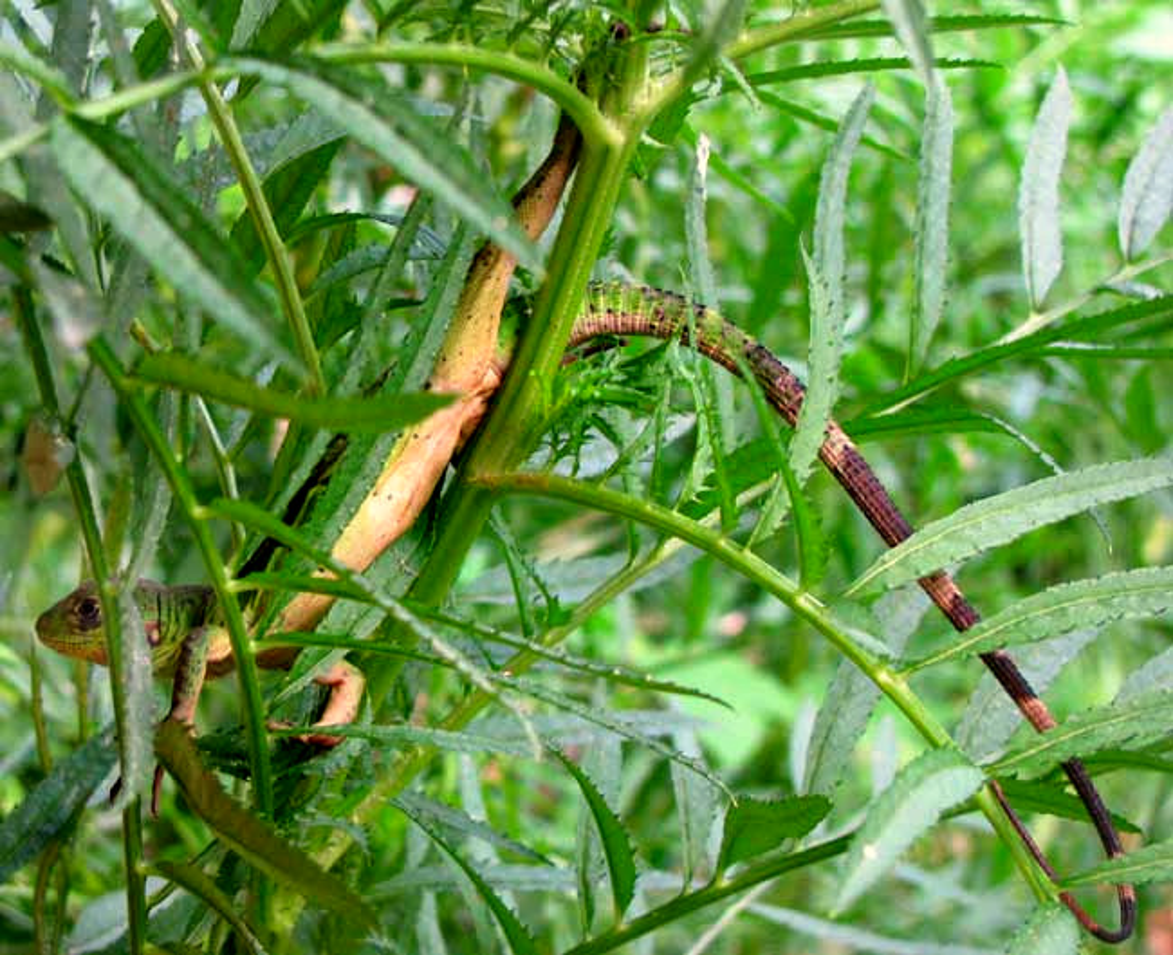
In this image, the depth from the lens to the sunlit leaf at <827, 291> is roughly 16.2 inches.
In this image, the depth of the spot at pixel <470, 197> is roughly 12.9 inches.
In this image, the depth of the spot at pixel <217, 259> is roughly 12.6 inches.
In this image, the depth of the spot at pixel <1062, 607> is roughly 15.9 inches.
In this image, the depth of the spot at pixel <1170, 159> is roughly 18.8 inches.
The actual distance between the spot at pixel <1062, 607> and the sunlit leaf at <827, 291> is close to 2.9 inches.
